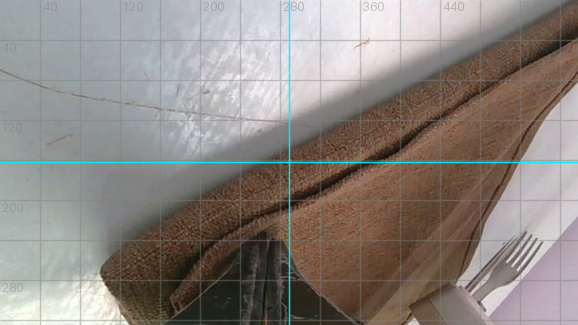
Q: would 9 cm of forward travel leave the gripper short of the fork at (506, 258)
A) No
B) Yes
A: B) Yes
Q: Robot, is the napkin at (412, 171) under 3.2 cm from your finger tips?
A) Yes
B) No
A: B) No
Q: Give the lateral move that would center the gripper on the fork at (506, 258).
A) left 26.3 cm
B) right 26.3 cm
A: B) right 26.3 cm
